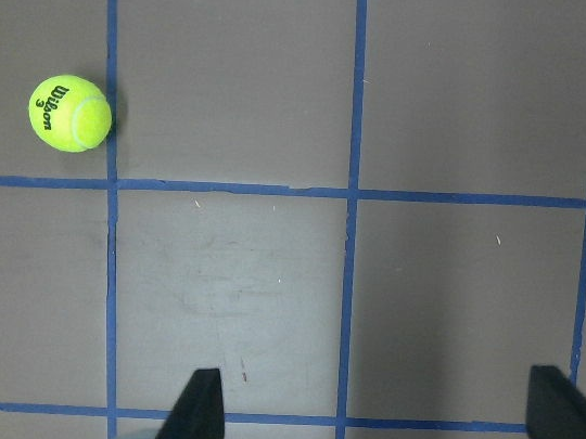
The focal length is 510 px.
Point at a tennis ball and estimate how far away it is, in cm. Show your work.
Position in the image: (69, 111)
Edges: (69, 75), (69, 151)
Apparent size = 151 - 75 = 76 px
True size ≈ 6.7 cm
Distance = focal length * true size / apparent size = 510 * 6.7 / 76 = 45.0 cm
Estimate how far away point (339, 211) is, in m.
0.507
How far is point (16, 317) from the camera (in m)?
0.516
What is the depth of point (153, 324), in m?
0.518
